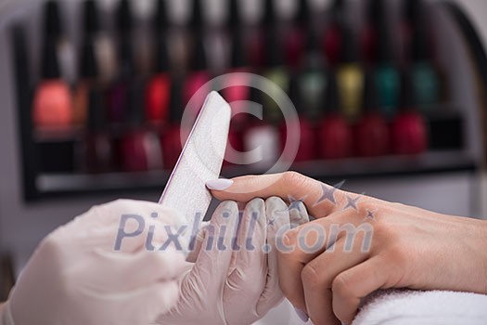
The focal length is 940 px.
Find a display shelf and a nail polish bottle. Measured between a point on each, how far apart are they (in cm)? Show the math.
Display shelf: pixel (311, 169), depth ≈ 83.7 cm
Nail polish bottle: pixel (387, 71), depth ≈ 86.0 cm
Gap across the image ≈ 11.4 cm
Depth gap = 86.0 - 83.7 = 2.3 cm
Distance = √(gap across the image² + depth gap²) = √(11.4² + 2.3²) = 11.6 cm
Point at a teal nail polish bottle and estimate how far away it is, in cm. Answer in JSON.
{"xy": [424, 72], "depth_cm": 86.3}
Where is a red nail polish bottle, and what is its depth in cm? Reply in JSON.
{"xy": [174, 126], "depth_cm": 83.5}
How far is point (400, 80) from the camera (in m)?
0.853
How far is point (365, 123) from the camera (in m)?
0.849
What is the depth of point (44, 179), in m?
0.829
